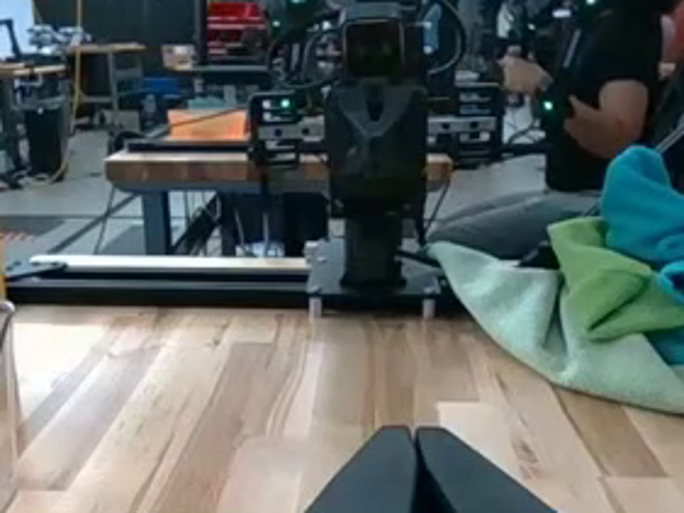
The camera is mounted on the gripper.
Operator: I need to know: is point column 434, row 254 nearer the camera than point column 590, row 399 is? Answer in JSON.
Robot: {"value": false}
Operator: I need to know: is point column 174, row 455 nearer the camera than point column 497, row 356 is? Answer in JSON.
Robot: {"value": true}
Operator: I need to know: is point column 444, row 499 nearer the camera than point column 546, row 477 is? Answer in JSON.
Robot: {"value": true}
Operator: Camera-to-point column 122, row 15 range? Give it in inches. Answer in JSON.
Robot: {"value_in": 221.9}
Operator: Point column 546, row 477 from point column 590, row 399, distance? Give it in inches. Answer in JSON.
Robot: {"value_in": 4.9}
